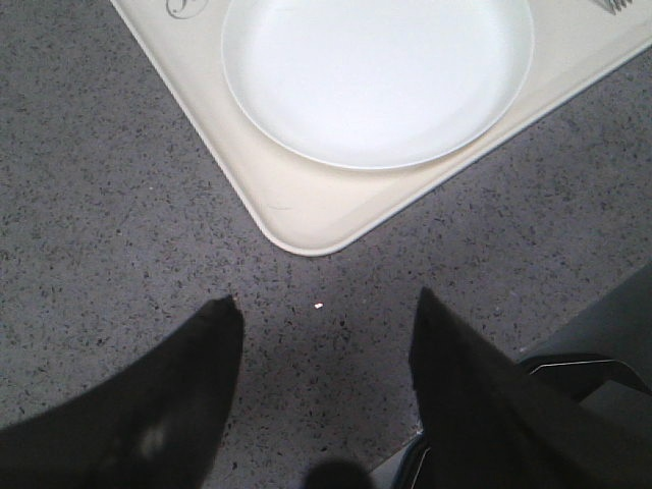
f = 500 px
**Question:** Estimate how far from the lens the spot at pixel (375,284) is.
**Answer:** The depth is 26.2cm.

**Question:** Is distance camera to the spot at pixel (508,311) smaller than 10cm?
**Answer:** No

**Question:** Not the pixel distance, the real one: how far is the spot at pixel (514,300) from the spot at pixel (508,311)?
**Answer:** ~0.7cm

